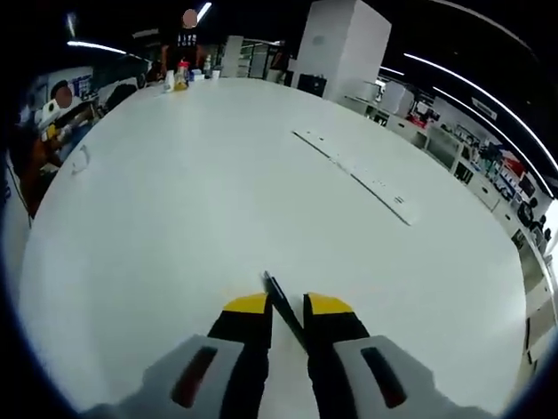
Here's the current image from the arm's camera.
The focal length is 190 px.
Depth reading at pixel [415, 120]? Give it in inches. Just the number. 76.6
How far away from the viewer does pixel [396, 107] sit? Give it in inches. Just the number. 66.8
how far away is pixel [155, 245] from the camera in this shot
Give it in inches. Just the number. 5.5
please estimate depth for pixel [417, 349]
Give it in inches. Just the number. 3.7
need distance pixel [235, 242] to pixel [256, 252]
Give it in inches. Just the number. 0.8
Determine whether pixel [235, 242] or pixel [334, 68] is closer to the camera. pixel [235, 242]
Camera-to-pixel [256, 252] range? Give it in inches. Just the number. 6.1
